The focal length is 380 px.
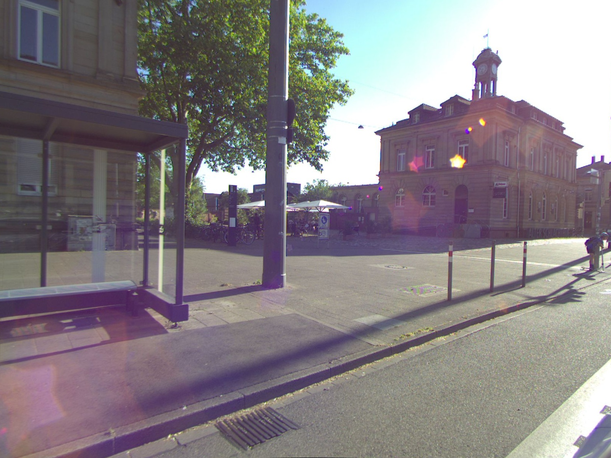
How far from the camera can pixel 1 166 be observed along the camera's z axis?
437 inches

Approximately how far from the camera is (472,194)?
31.7 meters

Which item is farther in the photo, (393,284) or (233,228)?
(233,228)

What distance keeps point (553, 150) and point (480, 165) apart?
1184 centimetres

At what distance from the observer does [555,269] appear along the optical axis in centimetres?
1238

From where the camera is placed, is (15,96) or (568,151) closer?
(15,96)

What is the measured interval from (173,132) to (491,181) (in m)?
30.9

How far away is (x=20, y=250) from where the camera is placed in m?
11.1

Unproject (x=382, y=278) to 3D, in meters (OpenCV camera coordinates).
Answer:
(1.84, 1.14, 9.08)

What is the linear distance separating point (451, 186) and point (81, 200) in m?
29.1

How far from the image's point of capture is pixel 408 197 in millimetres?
36907

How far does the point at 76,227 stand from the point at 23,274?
4508mm

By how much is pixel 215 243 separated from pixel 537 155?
104 ft

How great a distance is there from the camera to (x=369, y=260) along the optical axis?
43.7ft

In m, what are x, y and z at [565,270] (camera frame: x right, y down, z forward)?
(8.38, 1.30, 12.01)

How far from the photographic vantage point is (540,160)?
115 feet

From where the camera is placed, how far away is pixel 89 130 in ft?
17.5

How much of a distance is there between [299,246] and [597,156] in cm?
7391

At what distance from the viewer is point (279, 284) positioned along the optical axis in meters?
7.61

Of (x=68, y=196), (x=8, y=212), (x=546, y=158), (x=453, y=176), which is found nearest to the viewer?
(x=8, y=212)

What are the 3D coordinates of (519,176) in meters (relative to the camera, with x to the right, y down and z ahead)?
(18.97, -4.48, 33.15)

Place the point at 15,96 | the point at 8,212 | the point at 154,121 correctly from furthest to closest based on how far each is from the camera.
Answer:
the point at 8,212 > the point at 154,121 > the point at 15,96

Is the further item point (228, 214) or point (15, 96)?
point (228, 214)
